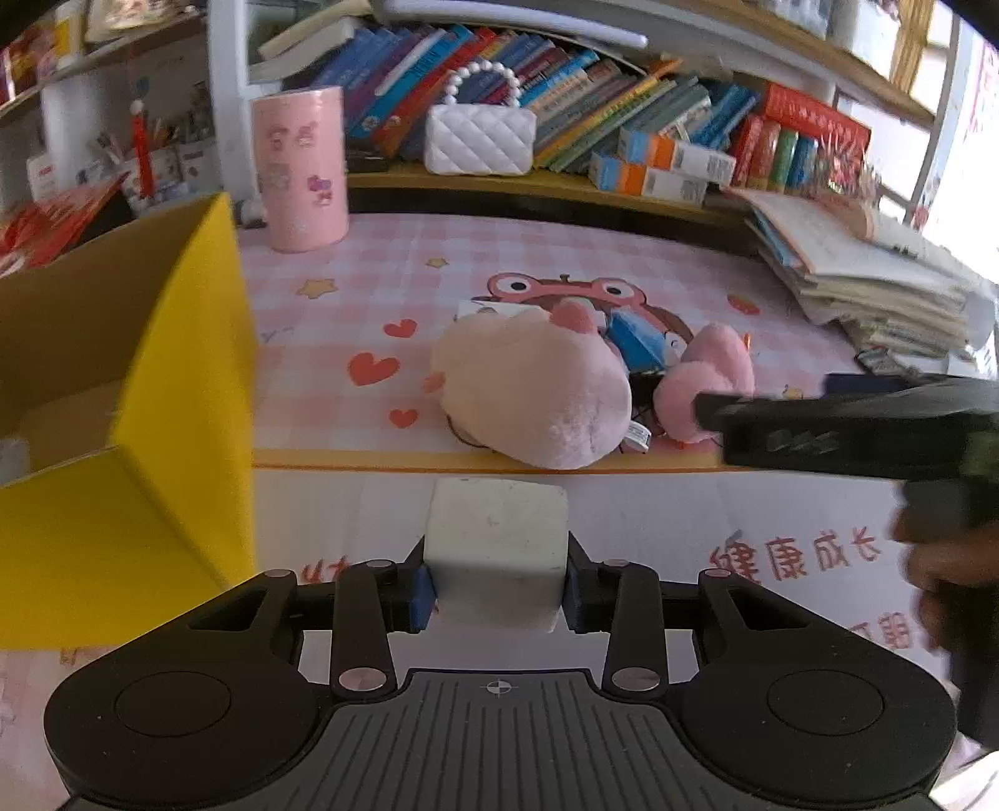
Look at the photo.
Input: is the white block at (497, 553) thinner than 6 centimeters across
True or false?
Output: True
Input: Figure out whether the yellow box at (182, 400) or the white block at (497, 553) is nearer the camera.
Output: The white block
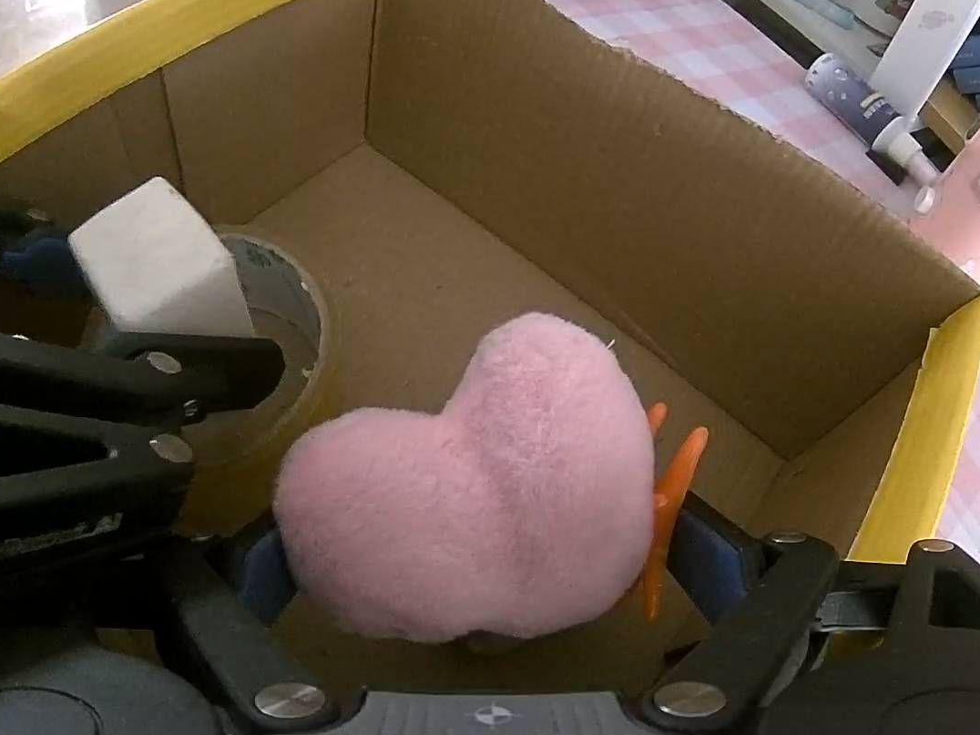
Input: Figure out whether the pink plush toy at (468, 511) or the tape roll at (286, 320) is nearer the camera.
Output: The pink plush toy
